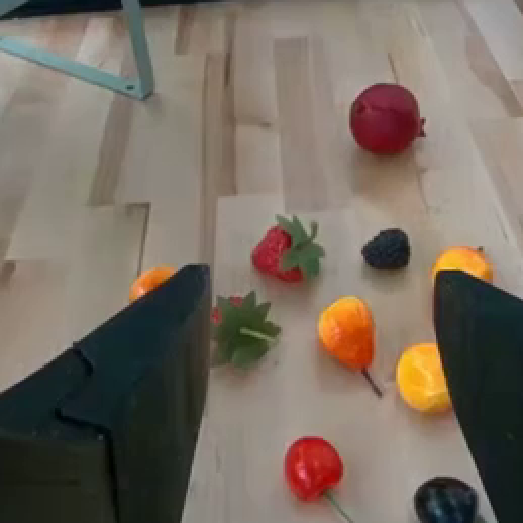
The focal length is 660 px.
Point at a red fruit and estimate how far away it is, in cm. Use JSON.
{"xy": [386, 122], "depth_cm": 42.3}
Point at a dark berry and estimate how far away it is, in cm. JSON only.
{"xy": [386, 253], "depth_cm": 36.4}
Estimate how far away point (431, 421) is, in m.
0.30
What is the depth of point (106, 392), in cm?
6.4
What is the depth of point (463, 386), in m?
0.09
